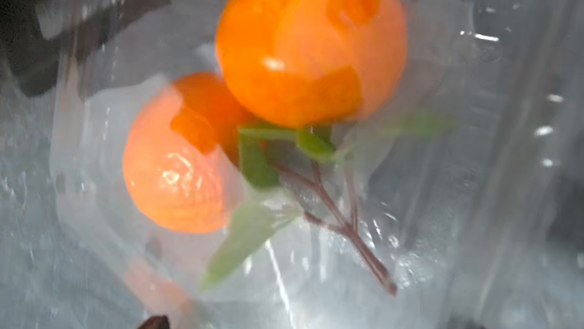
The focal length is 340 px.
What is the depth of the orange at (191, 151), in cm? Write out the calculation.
Physical size ≈ 4.7 cm
Edge pixels: (126, 144), (235, 157)
Apparent size = √((235 - 126)² + (157 - 144)²) = 110 px
Depth = focal length · physical size / apparent size = 340 · 4.7 / 110 = 14.5 cm
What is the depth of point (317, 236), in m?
0.16
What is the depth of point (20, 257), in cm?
25.5
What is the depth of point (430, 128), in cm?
14.7
